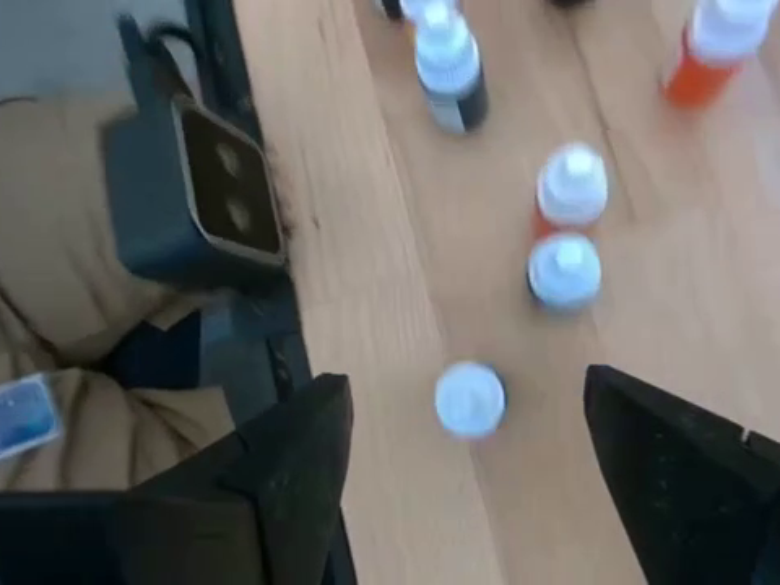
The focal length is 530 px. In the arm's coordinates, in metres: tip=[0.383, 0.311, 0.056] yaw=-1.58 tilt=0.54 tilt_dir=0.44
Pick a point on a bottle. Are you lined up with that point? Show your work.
Bottle: at (727, 30)
Spot straight below the gripper: (483, 381)
Offset right in the image ≈ 0.061 m
Offset up in the image ≈ 0.086 m
Image right, in the arm's axes = (cos(yaw), sin(yaw)) = (cos(-1.58), sin(-1.58)) = (-0.009, -1.000)
Image up, in the arm's axes = (-sin(yaw), cos(yaw)) = (1.000, -0.009)
Move = offset right × image right + offset up × image up = 0.061 × (-0.009, -1.000) + 0.086 × (1.000, -0.009) = (0.085, -0.062) m
Goal = tip + move = (0.383, 0.311) + (0.085, -0.062) = (0.468, 0.249) m
Length of the move = √(0.085² + (-0.062)²) = 0.105 m
Lined up (within 0.02 m)? 0.105 ≥ 0.02, so no
